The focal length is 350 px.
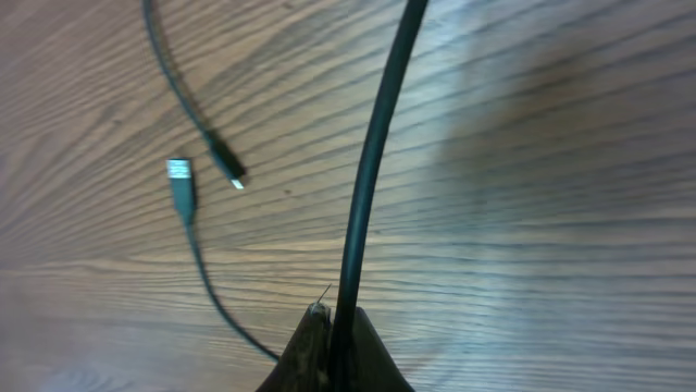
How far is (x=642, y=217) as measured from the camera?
0.148 metres

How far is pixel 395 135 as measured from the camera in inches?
6.94

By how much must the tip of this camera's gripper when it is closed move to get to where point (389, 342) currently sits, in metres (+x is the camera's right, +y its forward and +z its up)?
(0.030, 0.136, -0.062)

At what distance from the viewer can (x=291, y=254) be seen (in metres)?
0.234

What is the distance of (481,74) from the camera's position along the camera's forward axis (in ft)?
0.496

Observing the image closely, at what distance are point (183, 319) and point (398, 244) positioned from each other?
0.752 feet

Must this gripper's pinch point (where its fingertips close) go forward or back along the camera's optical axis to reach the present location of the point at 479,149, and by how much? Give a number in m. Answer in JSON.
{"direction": "forward", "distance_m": 0.069}

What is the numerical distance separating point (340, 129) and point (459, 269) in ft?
0.324

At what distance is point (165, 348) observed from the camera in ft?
1.156

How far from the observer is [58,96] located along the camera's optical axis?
0.877 ft

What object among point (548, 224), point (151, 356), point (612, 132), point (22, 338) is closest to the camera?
point (612, 132)

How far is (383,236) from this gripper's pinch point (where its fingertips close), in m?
0.110

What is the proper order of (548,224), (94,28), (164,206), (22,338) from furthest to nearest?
(22,338) > (164,206) > (94,28) > (548,224)

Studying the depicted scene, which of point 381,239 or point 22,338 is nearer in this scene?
point 381,239

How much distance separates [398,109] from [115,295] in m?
0.344

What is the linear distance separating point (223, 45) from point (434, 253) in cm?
16.3

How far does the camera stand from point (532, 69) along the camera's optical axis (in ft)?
0.470

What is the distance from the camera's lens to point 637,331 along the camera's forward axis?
16.7 centimetres

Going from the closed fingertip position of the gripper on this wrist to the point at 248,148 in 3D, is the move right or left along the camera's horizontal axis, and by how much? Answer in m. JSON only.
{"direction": "left", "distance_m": 0.058}

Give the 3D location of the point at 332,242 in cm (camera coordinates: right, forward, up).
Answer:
(-0.8, 21.7, -2.9)

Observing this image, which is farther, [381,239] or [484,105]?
[381,239]

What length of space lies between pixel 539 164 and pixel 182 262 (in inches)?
10.39

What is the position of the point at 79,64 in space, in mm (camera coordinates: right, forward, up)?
(-186, 245, 91)

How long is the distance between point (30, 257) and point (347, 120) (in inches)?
16.83

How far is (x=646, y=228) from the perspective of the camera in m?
0.149

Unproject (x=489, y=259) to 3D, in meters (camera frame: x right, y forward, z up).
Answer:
(0.075, 0.182, -0.034)
